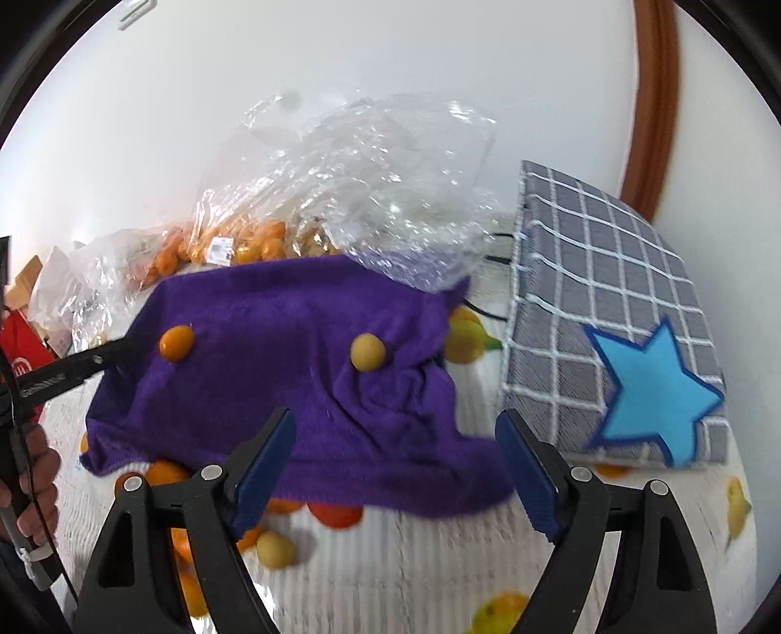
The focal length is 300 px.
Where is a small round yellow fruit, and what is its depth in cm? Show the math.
Pixel: (367, 350)
Endpoints: (368, 333), (368, 371)
Size in the image = 371 - 333 = 38 px
Real size ≈ 2.8 cm
Depth = focal length * real size / size in the image = 300 * 2.8 / 38 = 22.1 cm
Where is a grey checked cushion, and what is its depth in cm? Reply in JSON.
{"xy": [589, 260], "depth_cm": 25.2}
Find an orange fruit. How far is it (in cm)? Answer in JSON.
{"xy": [335, 516], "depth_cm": 16.4}
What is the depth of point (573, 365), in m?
0.20
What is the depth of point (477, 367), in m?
0.24
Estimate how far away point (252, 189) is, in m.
0.34
